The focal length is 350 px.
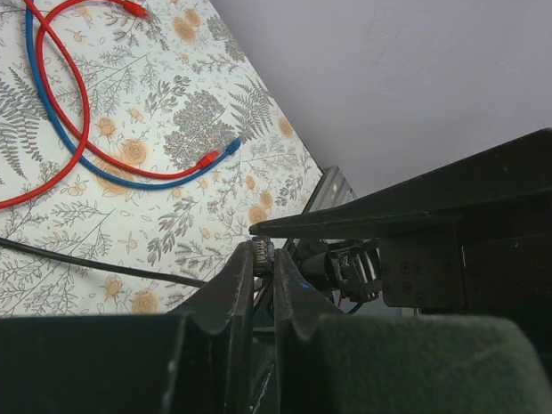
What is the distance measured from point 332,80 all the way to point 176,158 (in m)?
0.348

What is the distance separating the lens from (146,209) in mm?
386

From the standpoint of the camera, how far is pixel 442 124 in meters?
0.619

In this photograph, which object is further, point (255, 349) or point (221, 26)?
point (221, 26)

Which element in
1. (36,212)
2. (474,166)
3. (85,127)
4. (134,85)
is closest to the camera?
(474,166)

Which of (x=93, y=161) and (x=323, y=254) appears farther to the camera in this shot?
(x=323, y=254)

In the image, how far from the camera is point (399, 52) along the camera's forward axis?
57.6cm

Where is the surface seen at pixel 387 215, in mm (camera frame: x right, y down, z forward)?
(46, 3, 146)

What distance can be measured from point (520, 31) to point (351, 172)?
356mm

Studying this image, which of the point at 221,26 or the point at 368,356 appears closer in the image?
the point at 368,356

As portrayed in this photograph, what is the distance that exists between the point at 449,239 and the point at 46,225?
0.318 m

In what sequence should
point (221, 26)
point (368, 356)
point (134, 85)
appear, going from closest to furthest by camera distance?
point (368, 356) < point (134, 85) < point (221, 26)

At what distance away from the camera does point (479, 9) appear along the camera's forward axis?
50.5 cm

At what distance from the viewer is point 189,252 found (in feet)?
1.354

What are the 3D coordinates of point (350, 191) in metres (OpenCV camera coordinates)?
(0.164, -0.033, 0.777)

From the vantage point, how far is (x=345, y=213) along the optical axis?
151 millimetres

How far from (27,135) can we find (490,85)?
627 mm

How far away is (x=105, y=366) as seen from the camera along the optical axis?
30 millimetres

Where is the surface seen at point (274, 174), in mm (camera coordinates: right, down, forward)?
(-2, -54, 588)

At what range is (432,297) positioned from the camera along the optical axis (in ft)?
0.537

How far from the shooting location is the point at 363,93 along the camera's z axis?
0.637 m

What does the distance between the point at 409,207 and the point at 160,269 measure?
303 millimetres

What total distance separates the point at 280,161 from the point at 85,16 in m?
0.346
